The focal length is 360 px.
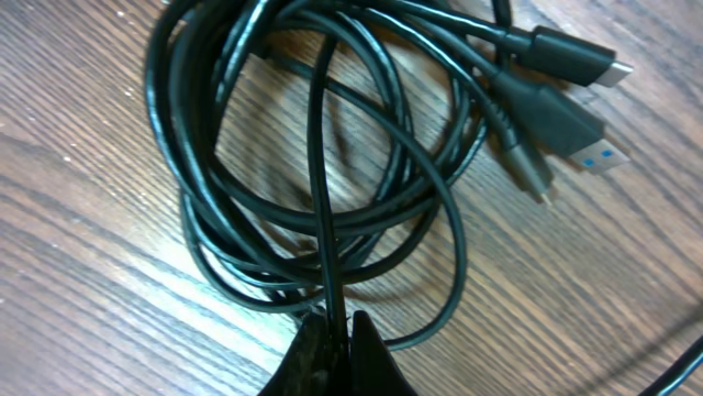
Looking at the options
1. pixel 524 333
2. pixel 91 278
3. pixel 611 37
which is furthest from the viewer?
pixel 91 278

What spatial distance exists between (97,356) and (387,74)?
0.184 metres

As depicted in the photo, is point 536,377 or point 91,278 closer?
point 536,377

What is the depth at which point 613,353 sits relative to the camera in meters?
0.133

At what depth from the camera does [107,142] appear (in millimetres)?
146

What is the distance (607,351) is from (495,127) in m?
0.097

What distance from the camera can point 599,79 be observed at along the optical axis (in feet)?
0.326

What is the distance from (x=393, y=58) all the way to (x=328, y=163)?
0.044 m

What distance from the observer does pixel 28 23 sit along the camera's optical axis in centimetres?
14.2

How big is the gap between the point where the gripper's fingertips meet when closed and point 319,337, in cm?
2.3

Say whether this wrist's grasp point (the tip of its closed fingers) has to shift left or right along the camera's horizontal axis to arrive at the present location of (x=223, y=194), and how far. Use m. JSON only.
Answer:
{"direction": "left", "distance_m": 0.038}

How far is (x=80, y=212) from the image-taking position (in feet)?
0.507

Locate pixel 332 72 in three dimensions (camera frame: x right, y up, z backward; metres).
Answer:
(-0.006, 0.045, -0.129)

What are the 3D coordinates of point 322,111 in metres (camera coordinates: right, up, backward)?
(-0.010, 0.031, -0.131)

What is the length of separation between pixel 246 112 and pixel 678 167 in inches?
5.99

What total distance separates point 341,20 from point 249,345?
0.135m

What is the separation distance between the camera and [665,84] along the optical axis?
4.51 inches

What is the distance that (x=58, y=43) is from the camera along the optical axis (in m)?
0.141

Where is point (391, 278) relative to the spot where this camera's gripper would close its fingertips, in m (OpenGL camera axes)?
(0.017, 0.003, -0.045)

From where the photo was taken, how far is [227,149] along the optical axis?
0.139 meters

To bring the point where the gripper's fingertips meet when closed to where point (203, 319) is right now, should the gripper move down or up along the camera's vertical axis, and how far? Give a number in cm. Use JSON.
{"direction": "down", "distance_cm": 1.9}

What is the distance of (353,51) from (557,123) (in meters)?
0.071

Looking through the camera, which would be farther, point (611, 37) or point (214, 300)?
point (214, 300)

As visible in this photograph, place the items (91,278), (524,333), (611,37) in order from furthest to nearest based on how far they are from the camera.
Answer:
(91,278)
(524,333)
(611,37)

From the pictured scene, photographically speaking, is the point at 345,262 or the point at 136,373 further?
the point at 136,373

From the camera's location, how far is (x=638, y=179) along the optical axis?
0.396ft

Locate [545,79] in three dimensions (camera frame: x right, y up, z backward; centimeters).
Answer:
(6.6, 3.9, -11.8)
